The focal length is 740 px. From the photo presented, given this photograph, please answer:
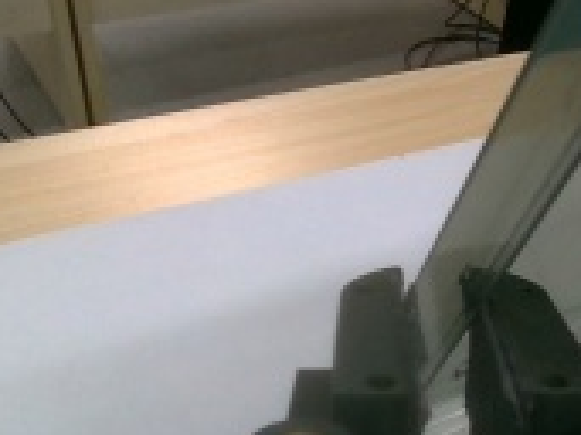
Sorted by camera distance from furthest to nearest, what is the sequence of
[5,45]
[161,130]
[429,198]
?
[5,45], [161,130], [429,198]

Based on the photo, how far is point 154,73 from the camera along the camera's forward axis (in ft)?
5.860

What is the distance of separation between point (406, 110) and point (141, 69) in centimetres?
146.6

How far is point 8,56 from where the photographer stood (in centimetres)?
154.1

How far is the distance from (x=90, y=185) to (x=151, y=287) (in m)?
0.100

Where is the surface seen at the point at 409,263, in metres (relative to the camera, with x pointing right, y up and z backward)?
(0.045, -0.018, -0.275)

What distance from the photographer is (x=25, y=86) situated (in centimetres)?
155.9

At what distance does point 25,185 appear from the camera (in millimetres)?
343

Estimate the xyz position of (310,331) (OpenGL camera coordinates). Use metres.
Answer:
(0.007, -0.038, -0.246)

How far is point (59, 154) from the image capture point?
0.361 meters

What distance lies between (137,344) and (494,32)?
195.7 centimetres

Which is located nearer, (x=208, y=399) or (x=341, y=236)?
(x=208, y=399)

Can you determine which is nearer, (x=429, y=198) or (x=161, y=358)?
(x=161, y=358)

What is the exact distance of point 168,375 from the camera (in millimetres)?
230

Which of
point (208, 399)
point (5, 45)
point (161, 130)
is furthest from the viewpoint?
point (5, 45)

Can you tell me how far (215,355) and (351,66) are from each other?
5.556 feet

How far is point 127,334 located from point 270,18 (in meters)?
1.875

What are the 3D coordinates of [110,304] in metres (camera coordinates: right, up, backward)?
(-0.060, -0.030, -0.253)

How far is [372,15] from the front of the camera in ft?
6.843

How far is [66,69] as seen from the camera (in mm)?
1471

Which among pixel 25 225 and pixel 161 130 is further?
pixel 161 130

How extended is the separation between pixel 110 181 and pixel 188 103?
4.515 ft

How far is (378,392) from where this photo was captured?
3.04 inches
